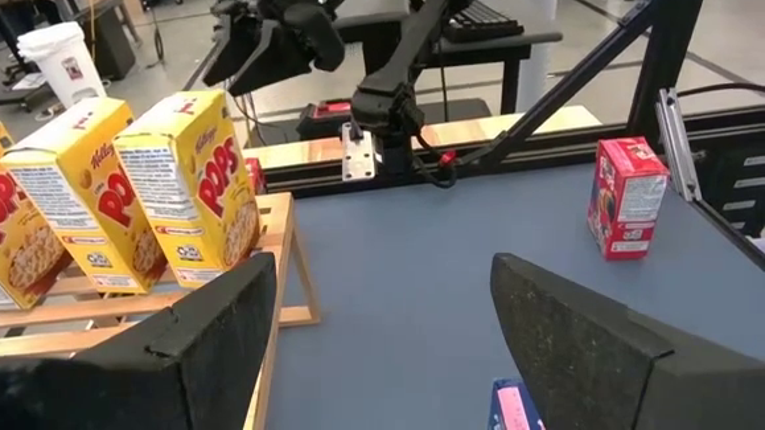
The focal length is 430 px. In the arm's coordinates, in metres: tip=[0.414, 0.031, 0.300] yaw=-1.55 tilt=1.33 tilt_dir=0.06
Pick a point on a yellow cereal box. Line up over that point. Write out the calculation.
Yellow cereal box: pixel (61, 163)
Spot straight below the gripper: below the image
Offset right in the image ≈ -0.176 m
Offset up in the image ≈ 0.130 m
Image right, in the arm's axes = (cos(yaw), sin(yaw)) = (cos(-1.55), sin(-1.55)) = (0.021, -1.000)
Image up, in the arm's axes = (-sin(yaw), cos(yaw)) = (1.000, 0.021)
Move = offset right × image right + offset up × image up = -0.176 × (0.021, -1.000) + 0.130 × (1.000, 0.021) = (0.126, 0.179) m
New position = tip + move = (0.414, 0.031) + (0.126, 0.179) = (0.540, 0.210) m
Length of the move = √(0.126² + 0.179²) = 0.219 m
Lined up before moving (within 0.02 m)? 0.219 ≥ 0.02, so no
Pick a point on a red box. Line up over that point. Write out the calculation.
Red box: pixel (630, 173)
Spot straight below the gripper: below the image
Offset right in the image ≈ 0.245 m
Offset up in the image ≈ 0.279 m
Image right, in the arm's axes = (cos(yaw), sin(yaw)) = (cos(-1.55), sin(-1.55)) = (0.021, -1.000)
Image up, in the arm's axes = (-sin(yaw), cos(yaw)) = (1.000, 0.021)
Move = offset right × image right + offset up × image up = 0.245 × (0.021, -1.000) + 0.279 × (1.000, 0.021) = (0.284, -0.239) m
New position = tip + move = (0.414, 0.031) + (0.284, -0.239) = (0.698, -0.208) m
Length of the move = √(0.284² + (-0.239)²) = 0.371 m
Lined up before moving (within 0.02 m)? 0.371 ≥ 0.02, so no
